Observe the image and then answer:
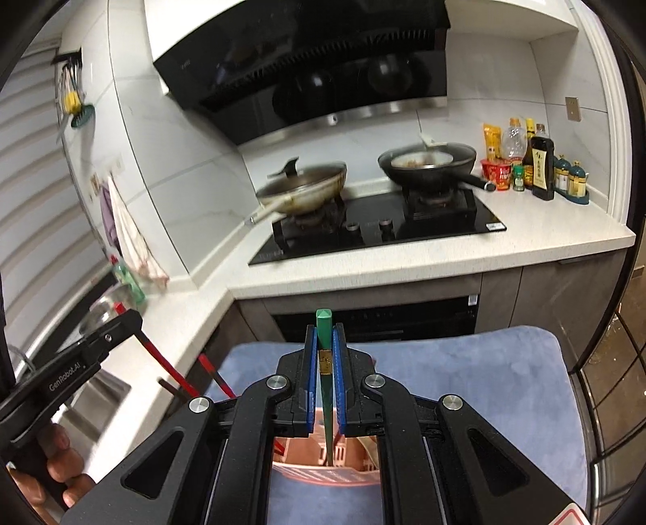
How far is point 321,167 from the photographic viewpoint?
2.561 feet

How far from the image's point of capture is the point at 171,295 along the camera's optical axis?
749 mm

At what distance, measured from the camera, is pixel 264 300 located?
0.691 meters

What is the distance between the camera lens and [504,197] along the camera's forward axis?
68.0 cm

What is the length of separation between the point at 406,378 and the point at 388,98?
0.879 m

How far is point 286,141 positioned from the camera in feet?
3.168

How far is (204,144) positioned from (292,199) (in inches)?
18.39

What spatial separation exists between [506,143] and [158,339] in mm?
1408

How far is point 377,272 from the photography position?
1.820 ft

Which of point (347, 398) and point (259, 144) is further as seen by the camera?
point (259, 144)

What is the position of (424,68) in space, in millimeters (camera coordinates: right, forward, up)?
(334, 581, 680)

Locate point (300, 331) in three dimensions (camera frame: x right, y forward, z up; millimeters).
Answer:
(-73, 747, -182)

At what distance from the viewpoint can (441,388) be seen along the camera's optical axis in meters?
0.329

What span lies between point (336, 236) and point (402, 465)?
2.355 feet

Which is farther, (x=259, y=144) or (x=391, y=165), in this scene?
(x=259, y=144)

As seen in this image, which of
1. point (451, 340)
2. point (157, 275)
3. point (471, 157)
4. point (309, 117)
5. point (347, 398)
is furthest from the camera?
point (309, 117)

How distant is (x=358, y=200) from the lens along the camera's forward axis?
0.974 meters

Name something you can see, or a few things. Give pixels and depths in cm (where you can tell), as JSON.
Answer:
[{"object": "green chopstick", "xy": [326, 399]}, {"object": "blue mat", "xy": [464, 372], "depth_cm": 33.7}]
